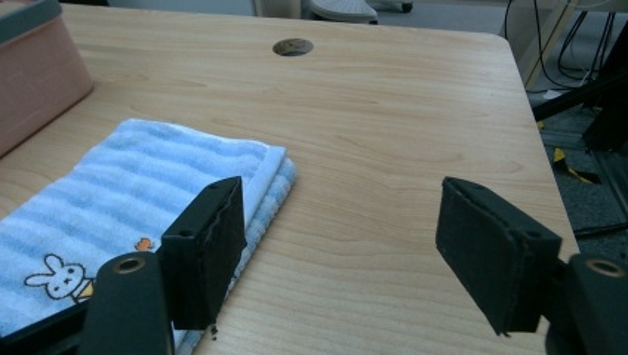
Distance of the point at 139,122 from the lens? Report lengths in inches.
Roughly 10.1 in.
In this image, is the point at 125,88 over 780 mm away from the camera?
no
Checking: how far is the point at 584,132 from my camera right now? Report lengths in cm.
About 115.1 cm from the camera.
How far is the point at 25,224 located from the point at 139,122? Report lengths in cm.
Approximately 10.3 cm.
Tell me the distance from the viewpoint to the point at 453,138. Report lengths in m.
Roughly 0.262 m from the viewpoint.
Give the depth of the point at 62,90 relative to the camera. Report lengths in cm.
It's roughly 29.9 cm from the lens.
